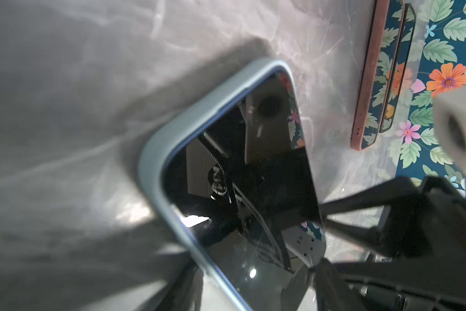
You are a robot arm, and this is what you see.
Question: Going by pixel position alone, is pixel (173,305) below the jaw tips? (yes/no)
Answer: Yes.

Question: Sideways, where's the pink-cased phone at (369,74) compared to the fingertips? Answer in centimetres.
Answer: The left-right offset of the pink-cased phone at (369,74) with respect to the end effector is 10.8 cm right.

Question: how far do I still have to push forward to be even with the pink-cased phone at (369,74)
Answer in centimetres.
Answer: The approach-axis offset between the TCP and the pink-cased phone at (369,74) is 15.8 cm.

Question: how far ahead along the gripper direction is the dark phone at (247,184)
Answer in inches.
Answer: The approach depth from the fingertips to the dark phone at (247,184) is about 0.5 in.

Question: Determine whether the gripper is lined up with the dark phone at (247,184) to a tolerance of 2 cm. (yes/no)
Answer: no

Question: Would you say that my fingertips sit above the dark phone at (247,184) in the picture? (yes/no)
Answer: No.

